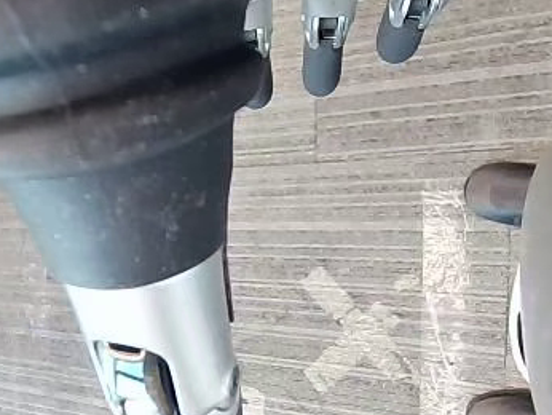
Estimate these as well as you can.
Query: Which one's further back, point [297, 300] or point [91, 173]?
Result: point [297, 300]
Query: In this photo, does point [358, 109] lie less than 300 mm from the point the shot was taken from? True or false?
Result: false
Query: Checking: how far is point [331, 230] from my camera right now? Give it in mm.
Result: 621
